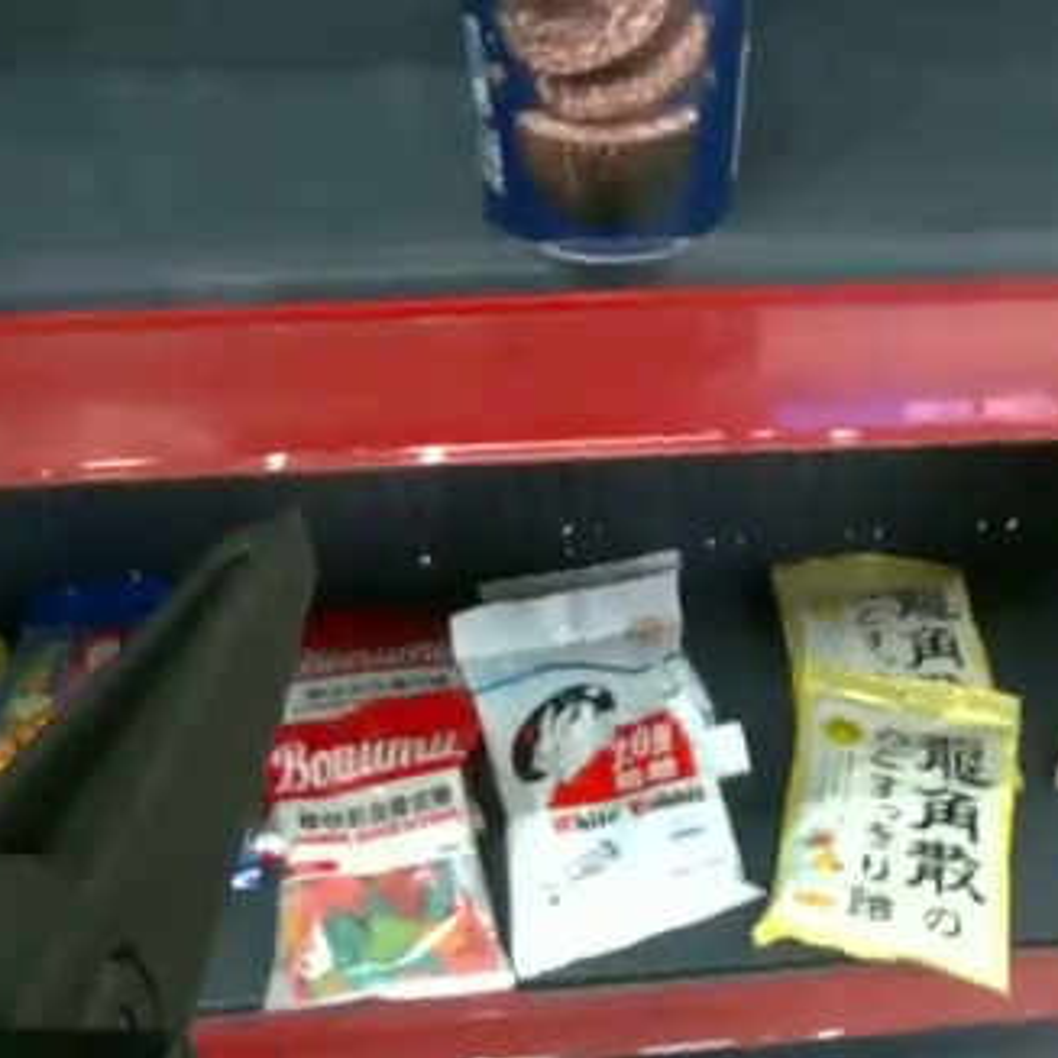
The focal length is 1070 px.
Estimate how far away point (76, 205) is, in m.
0.282
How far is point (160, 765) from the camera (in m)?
0.085
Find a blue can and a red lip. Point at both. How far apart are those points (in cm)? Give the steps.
Blue can: at (609, 131), depth: about 23.6 cm
Red lip: at (639, 386), depth: about 26.1 cm
Difference across the image: about 5.3 cm
Depth difference = 26.1 - 23.6 = 2.5 cm
Total distance = sqrt(difference across the image^2 + depth difference^2) = sqrt(5.3^2 + 2.5^2) = 5.9 cm
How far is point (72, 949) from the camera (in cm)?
7.1
